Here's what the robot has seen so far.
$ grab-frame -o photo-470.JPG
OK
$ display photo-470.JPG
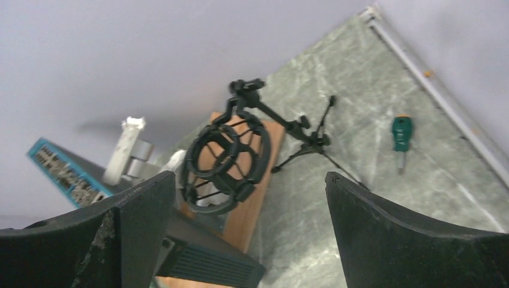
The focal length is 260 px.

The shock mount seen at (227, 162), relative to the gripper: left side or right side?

left

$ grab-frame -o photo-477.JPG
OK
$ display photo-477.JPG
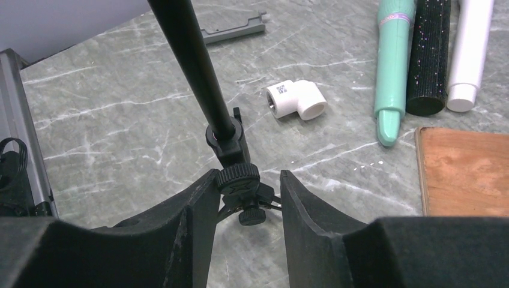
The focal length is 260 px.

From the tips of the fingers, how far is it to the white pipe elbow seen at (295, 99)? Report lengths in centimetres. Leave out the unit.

15.9

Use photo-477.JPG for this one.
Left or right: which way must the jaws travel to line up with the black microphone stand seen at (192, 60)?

left

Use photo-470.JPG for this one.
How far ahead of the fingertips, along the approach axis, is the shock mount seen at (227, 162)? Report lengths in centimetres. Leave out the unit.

4.2

